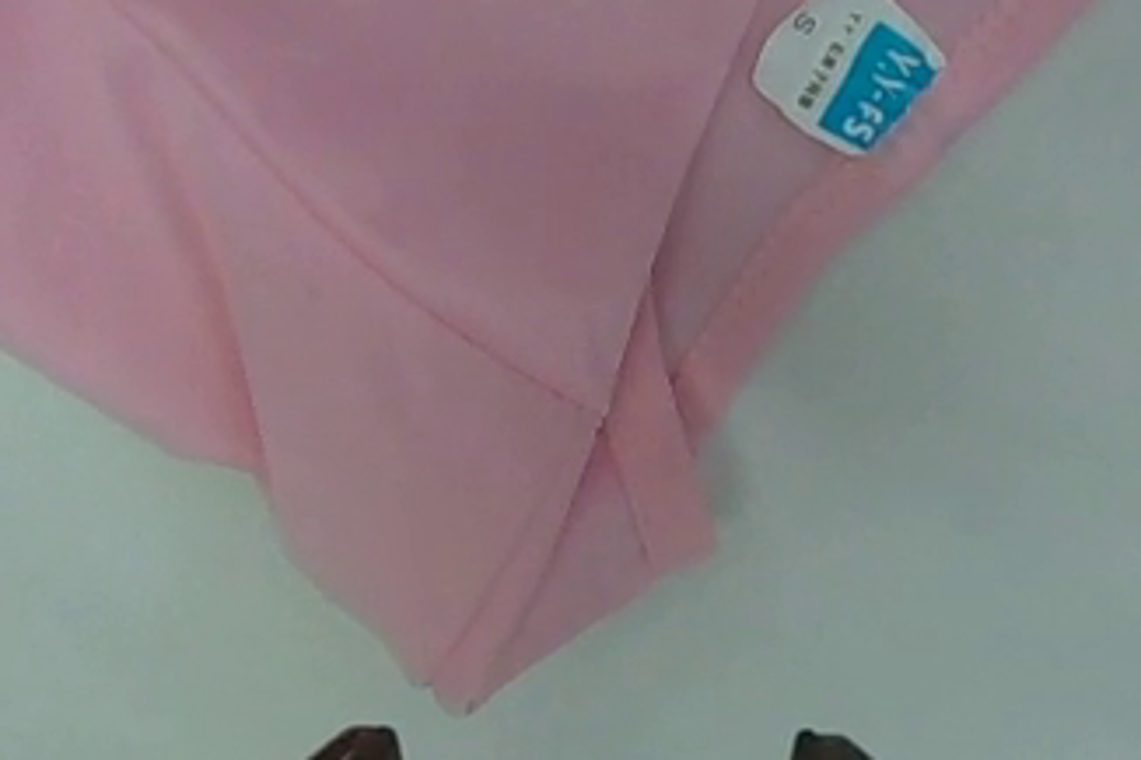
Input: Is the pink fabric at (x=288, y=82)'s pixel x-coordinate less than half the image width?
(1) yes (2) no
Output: (1) yes
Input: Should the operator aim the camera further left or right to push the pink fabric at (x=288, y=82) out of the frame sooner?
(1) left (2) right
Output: (2) right
